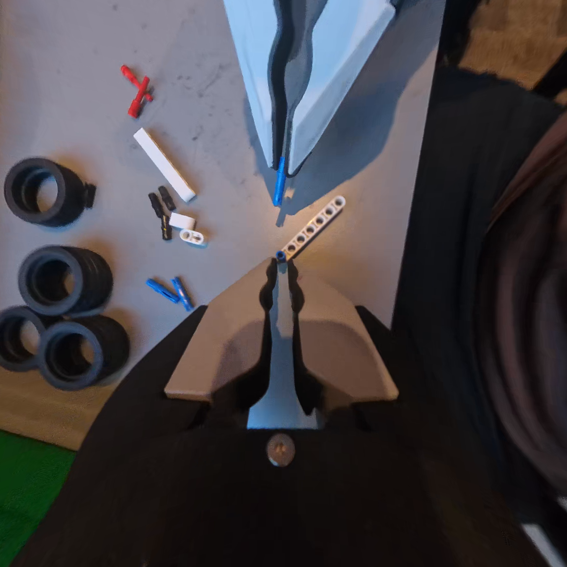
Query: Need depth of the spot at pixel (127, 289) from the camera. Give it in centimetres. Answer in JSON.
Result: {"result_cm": 16.2}
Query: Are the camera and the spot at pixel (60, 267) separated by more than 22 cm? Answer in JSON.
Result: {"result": false}
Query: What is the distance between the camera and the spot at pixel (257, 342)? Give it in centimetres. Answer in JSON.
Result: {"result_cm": 8.0}
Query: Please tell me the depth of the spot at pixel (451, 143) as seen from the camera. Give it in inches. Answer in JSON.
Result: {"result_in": 9.0}
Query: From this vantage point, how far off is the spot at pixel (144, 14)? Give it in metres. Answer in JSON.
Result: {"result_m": 0.158}
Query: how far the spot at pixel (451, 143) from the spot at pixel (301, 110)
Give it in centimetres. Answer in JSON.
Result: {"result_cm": 21.1}
